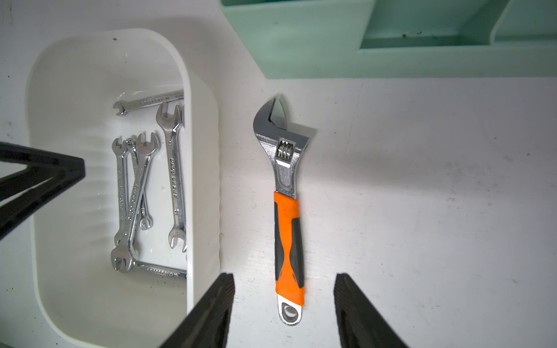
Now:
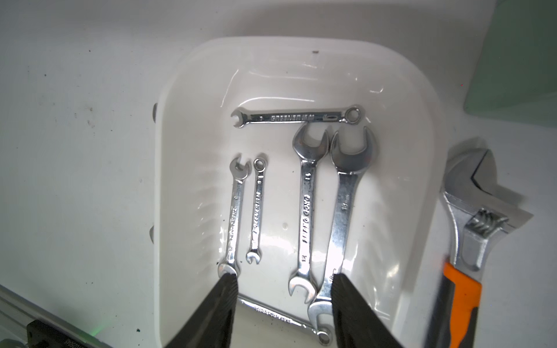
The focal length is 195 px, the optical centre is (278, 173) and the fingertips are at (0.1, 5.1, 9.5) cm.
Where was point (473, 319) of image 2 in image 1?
[296, 228]
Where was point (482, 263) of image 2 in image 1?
[291, 182]
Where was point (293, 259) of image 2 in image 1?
[172, 216]
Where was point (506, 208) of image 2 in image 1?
[292, 136]
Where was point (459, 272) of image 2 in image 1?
[279, 193]
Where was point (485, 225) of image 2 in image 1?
[286, 153]
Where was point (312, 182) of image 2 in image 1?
[173, 146]
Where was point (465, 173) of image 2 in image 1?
[264, 116]
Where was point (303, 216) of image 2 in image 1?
[172, 176]
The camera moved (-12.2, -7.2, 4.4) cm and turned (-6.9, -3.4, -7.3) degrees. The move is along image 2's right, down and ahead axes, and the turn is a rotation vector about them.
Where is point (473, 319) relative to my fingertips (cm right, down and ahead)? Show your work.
Match in image 1: (296, 228)
Lens distortion: small
Without the rotation = (296, 228) rotated by (6.9, 3.4, 7.3) degrees = (302, 206)
Parallax in x = 302 - 473 = -171 px
Pixels from centre = 302 - 278 = 24 px
Depth = (focal length * move right - pixels from centre * move ahead) / parallax = (195 * (-12.2) - 24 * 4.4) / (-171) = (-2379 - 105.6) / (-171) = -2484.6 / (-171) = 14.5 cm
Right of the camera: about 14.6 cm
Down from the camera: about 10.2 cm
Offset = (right, down, depth) - fingertips = (14.6, 10.2, 14.5) - (0.1, 5.1, 9.5) = (14.5, 5.1, 5.0) cm
Between the fingers? no
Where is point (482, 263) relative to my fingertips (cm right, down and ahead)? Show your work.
Match in image 1: (291, 182)
Lens distortion: small
Without the rotation = (291, 182) rotated by (6.9, 3.4, 7.3) degrees = (303, 161)
Parallax in x = 303 - 482 = -179 px
Pixels from centre = 303 - 278 = 25 px
Depth = (focal length * move right - pixels from centre * move ahead) / parallax = (195 * (-12.2) - 25 * 4.4) / (-179) = (-2379 - 110) / (-179) = -2489 / (-179) = 13.9 cm
Right of the camera: about 14.6 cm
Down from the camera: about 6.0 cm
Offset = (right, down, depth) - fingertips = (14.6, 6.0, 13.9) - (0.1, 5.1, 9.5) = (14.5, 0.9, 4.4) cm
Between the fingers? no
